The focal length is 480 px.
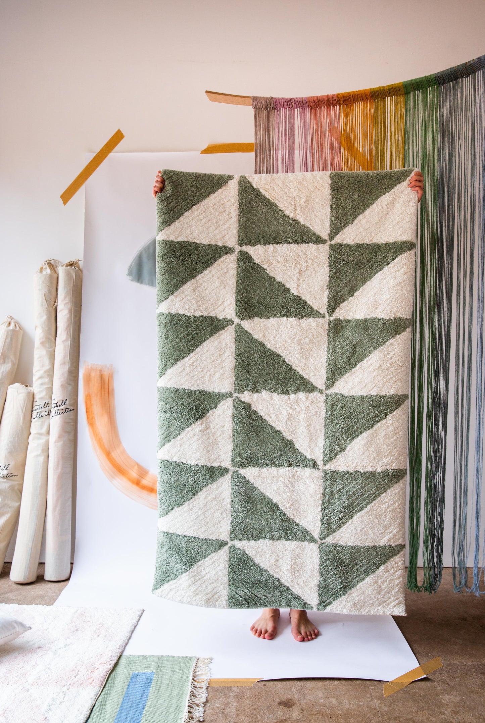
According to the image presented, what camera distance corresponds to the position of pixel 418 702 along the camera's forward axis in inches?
49.0

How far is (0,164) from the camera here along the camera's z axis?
2.06 m

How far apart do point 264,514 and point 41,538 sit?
1.07m

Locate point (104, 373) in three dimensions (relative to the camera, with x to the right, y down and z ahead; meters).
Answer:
(-0.57, 0.05, 2.00)

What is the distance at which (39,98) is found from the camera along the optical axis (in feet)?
6.67

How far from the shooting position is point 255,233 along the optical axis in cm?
144

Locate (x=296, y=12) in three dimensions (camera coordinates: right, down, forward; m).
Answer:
(0.22, -1.42, 1.96)

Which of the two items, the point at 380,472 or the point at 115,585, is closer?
the point at 380,472

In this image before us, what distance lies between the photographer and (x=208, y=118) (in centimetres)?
199

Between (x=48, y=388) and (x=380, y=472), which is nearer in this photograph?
(x=380, y=472)

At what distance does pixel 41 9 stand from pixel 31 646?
2.40 m

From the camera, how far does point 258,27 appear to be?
197cm

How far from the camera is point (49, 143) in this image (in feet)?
6.70

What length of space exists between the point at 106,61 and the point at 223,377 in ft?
4.97

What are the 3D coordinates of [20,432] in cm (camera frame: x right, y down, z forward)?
(-90, 29, 196)

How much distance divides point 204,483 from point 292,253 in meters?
0.73

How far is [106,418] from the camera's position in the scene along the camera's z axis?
200 centimetres

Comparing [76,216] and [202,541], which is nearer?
[202,541]

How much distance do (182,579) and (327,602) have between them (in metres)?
0.43

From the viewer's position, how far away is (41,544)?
2.01 metres

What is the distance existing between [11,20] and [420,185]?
185 cm
